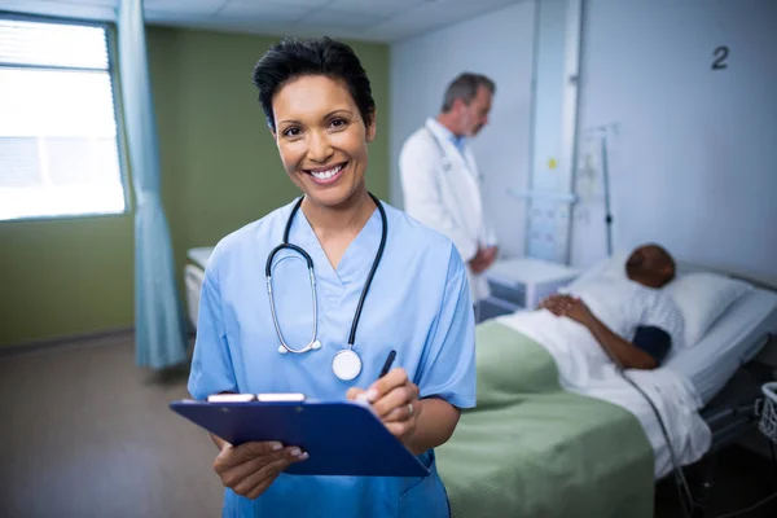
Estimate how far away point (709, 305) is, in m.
2.047
